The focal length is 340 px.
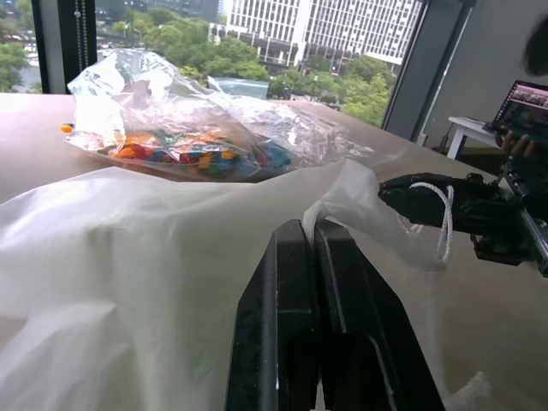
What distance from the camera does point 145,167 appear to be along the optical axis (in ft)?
1.11

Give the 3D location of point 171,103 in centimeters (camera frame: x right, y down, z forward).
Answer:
(-11.2, -11.6, 37.4)

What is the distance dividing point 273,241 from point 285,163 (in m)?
0.30

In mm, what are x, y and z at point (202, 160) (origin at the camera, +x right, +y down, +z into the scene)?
(-70, -47, 337)

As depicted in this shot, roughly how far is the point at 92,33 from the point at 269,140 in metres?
0.56

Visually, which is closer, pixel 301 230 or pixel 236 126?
pixel 301 230

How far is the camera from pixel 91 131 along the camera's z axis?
33.5 cm

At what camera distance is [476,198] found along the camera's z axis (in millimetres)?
190

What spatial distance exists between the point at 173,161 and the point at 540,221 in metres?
0.29

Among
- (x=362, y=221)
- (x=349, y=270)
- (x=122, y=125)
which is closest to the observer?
(x=349, y=270)

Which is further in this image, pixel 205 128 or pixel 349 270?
pixel 205 128

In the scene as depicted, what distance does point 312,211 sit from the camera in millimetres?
95

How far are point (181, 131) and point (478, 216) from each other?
0.884 ft

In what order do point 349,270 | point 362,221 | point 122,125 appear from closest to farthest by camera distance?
point 349,270, point 362,221, point 122,125

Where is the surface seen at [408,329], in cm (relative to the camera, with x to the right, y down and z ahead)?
(2.5, 2.2, 6.1)

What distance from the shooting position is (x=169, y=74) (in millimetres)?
404

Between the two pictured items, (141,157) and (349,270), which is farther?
(141,157)

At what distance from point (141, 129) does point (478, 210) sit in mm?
295

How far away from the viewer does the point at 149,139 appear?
12.86 inches

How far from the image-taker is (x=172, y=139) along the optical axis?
1.088 feet

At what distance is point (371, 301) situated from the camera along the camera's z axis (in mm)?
63

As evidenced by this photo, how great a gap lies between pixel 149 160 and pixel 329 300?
0.31 meters

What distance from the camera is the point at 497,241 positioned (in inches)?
7.64
